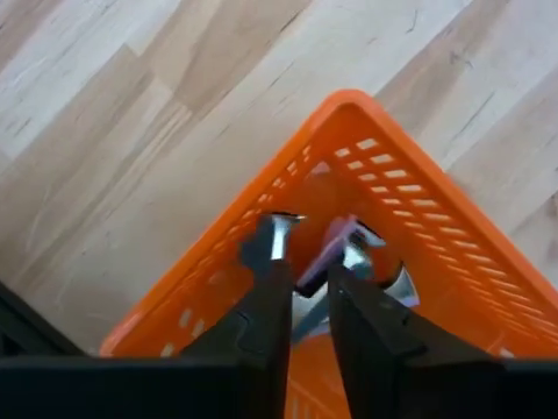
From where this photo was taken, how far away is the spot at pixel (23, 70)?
approx. 0.17 m

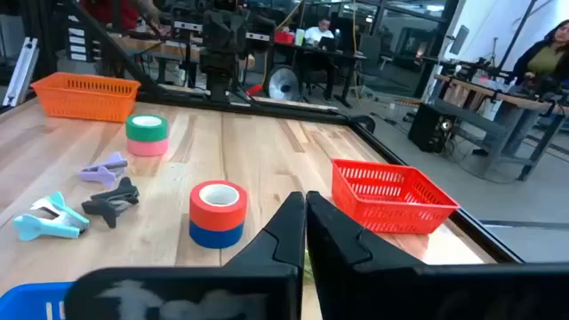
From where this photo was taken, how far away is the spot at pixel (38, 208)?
approx. 0.30 m

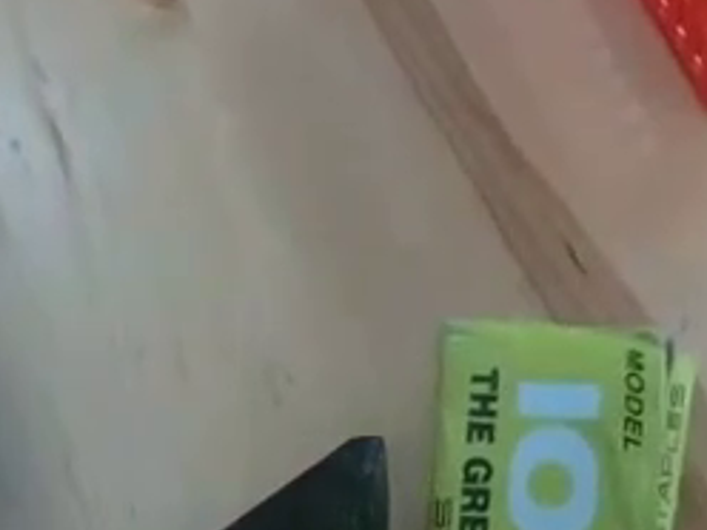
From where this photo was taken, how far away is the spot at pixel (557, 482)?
approx. 0.12 m

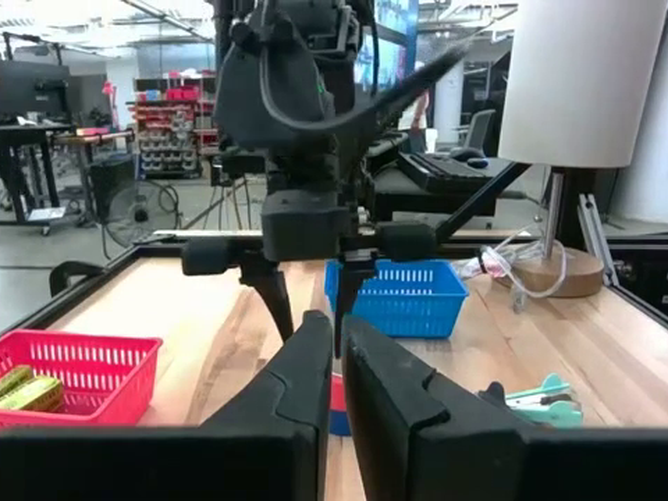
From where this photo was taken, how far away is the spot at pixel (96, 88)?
approx. 4.00 m

